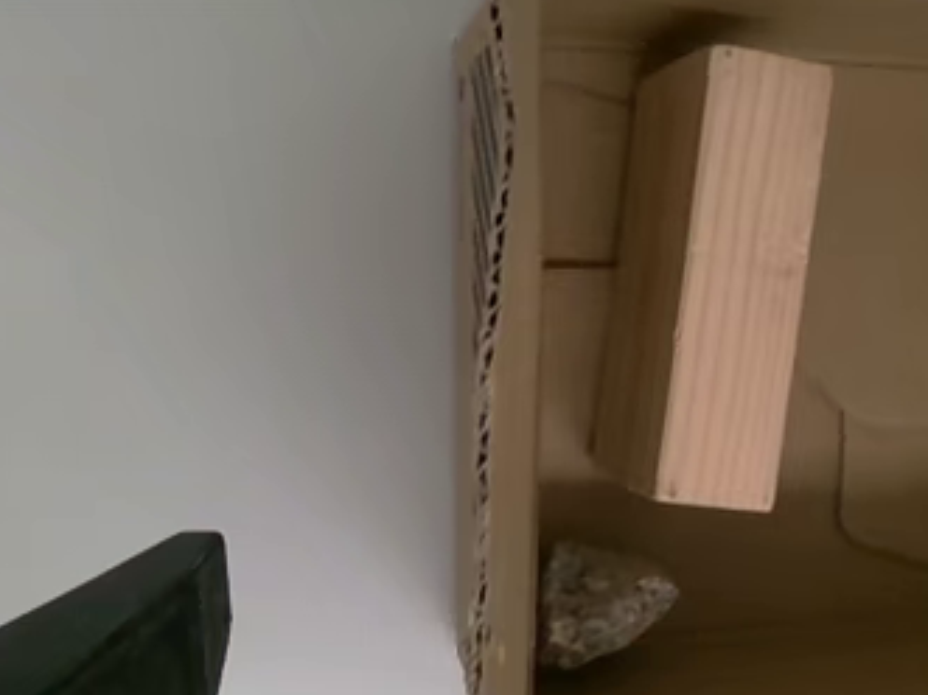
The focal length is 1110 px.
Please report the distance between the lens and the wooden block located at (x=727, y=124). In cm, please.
29.4 centimeters
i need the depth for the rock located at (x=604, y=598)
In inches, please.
12.5 inches
